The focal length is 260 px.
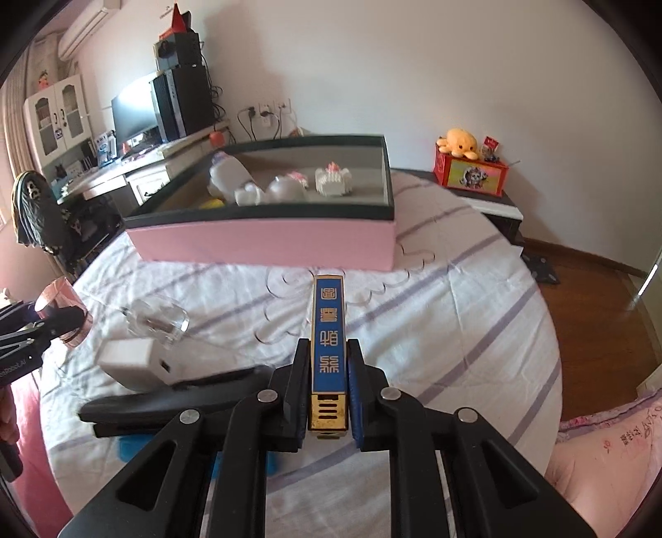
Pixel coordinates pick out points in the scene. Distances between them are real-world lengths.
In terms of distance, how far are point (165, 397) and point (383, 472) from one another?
4.72 inches

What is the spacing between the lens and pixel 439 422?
2.67 inches

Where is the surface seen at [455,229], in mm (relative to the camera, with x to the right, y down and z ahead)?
(135, -56, 237)

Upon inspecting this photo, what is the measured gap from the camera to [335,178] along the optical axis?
0.916 ft

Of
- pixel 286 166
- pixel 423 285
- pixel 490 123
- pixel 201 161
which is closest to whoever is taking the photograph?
pixel 423 285

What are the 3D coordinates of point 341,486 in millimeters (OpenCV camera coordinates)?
(8, 100, 96)

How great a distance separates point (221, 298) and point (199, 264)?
0.203 feet

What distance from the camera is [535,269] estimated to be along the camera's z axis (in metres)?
1.137

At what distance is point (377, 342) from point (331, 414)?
78 mm

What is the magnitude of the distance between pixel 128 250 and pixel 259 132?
118.8 centimetres

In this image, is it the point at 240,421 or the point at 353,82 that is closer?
the point at 240,421

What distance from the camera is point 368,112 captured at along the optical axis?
1.027m

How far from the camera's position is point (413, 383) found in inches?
5.27

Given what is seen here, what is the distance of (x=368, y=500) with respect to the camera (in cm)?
8.9

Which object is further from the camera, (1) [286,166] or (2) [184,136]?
(2) [184,136]

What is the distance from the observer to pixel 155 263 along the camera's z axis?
241 mm

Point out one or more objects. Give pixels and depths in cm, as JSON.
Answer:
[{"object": "pink box", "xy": [265, 240], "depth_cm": 20.3}]

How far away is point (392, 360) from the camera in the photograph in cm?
14.7
